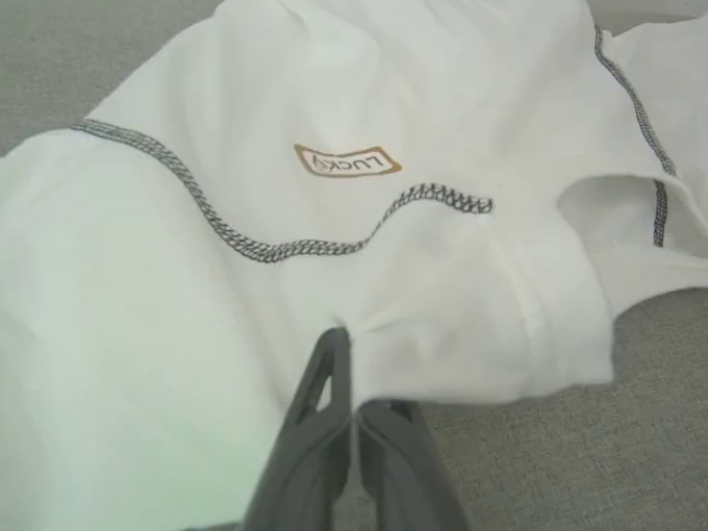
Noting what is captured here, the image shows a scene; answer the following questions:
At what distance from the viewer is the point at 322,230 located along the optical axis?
18.7 cm

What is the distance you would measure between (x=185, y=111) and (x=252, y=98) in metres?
0.033

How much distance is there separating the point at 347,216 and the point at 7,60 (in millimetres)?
188

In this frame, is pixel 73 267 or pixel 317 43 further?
pixel 317 43

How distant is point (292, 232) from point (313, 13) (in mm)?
147

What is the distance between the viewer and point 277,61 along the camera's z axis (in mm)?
251

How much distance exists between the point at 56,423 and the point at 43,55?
0.649 ft

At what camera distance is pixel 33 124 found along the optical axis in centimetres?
21.6

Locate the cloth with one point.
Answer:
(457, 338)

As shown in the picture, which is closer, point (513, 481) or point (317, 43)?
point (513, 481)

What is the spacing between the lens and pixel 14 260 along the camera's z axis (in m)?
0.152

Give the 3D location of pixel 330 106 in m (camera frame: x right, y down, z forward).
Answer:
(-0.011, -0.073, 0.238)

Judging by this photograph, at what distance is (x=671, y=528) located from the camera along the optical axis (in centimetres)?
15.9

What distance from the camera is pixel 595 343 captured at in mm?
106

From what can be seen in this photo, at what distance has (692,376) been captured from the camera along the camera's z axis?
0.635 ft

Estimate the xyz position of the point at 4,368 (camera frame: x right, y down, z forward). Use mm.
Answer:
(-95, 28, 141)

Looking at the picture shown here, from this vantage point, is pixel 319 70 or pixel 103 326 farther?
pixel 319 70

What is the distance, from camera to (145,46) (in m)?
0.267
